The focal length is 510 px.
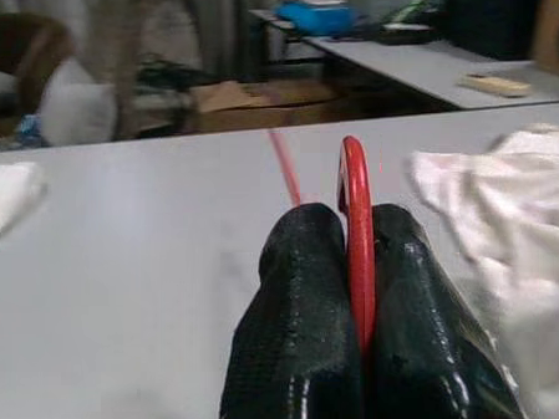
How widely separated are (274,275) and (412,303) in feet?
0.06

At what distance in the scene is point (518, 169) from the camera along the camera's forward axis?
18.70 inches

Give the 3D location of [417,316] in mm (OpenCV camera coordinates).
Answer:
(17, 13, 61)

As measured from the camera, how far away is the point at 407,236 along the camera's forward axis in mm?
76

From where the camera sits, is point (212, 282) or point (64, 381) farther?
point (212, 282)

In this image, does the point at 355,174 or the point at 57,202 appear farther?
the point at 57,202

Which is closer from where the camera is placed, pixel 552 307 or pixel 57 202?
pixel 552 307

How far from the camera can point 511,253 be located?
0.37m

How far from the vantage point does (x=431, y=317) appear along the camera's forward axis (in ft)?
0.20

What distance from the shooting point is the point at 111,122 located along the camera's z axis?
3.899 feet

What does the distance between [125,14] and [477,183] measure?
0.98 m

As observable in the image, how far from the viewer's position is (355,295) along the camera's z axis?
0.222ft

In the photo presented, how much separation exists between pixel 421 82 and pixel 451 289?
0.92 meters

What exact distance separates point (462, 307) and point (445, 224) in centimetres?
40.8

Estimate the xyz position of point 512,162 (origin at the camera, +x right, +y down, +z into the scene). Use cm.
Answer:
(23.0, -4.6, 48.6)

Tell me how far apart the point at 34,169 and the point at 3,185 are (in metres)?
0.04

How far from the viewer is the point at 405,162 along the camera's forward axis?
578 millimetres

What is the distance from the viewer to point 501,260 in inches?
14.58

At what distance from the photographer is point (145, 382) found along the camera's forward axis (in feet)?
0.95

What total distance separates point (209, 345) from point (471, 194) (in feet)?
0.96

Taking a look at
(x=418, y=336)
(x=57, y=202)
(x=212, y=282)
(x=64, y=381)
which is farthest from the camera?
(x=57, y=202)

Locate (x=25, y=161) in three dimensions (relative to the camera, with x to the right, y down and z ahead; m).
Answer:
(-0.289, -0.055, 0.586)

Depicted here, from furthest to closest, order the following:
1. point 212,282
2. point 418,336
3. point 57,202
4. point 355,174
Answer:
point 57,202
point 212,282
point 355,174
point 418,336
